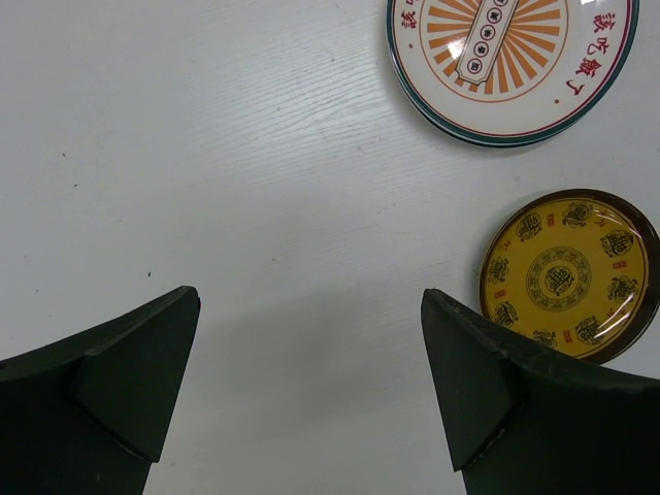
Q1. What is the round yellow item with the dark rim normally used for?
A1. It is normally used for holding or serving food.

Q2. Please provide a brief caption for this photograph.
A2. Two decorated plates on a pale surface

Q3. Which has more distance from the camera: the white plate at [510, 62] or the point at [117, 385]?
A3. white plate at [510, 62]

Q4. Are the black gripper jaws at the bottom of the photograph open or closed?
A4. The gripper jaws are open.

